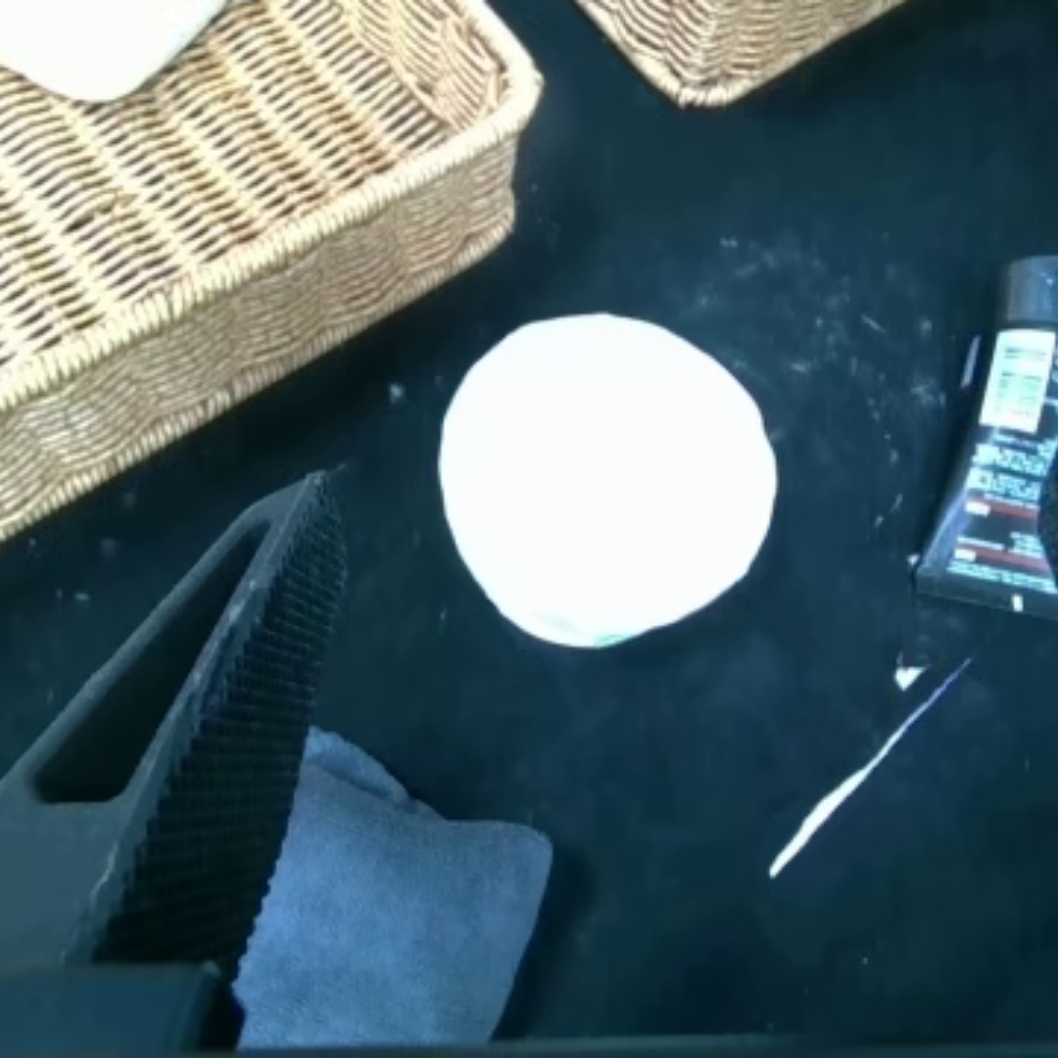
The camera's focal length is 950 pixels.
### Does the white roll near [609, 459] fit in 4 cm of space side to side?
no

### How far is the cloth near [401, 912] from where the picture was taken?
23.0 cm

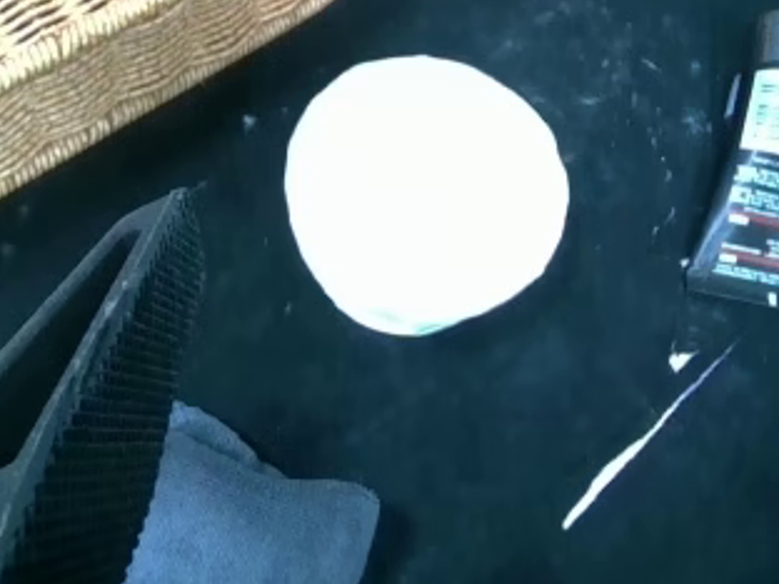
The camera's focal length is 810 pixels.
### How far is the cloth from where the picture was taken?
23.2 cm

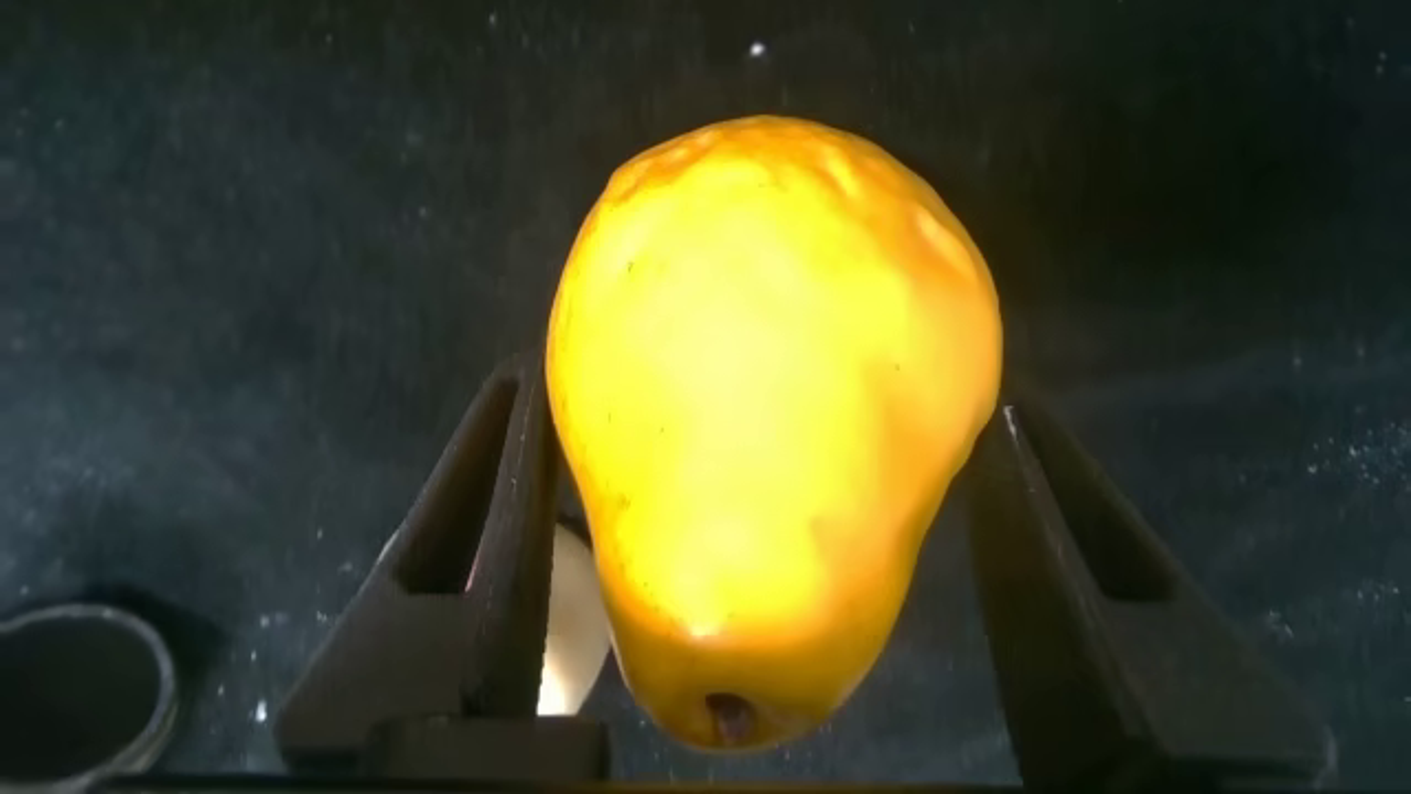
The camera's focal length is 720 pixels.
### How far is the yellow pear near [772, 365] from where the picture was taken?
8.8 cm

